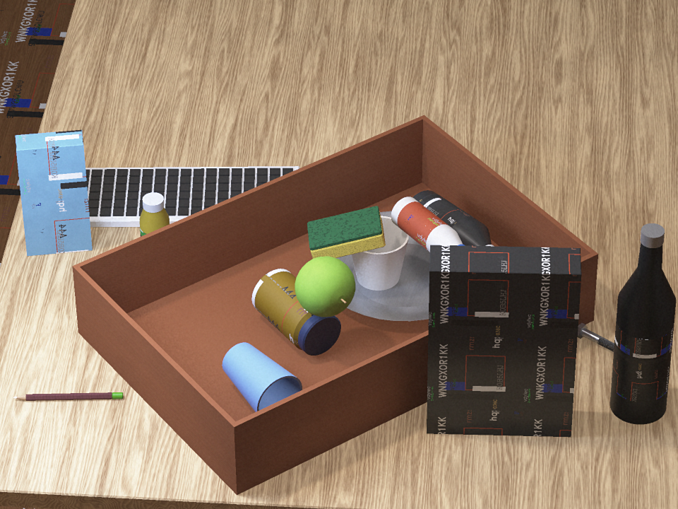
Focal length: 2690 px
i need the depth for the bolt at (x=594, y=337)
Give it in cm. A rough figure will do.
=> 371
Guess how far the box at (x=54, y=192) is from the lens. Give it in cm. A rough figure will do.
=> 382
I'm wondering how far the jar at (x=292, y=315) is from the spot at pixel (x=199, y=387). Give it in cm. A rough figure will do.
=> 25
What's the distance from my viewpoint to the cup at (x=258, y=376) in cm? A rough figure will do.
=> 357
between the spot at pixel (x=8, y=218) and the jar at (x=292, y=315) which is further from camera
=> spot at pixel (x=8, y=218)
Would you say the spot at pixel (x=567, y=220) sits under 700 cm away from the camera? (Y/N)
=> Y
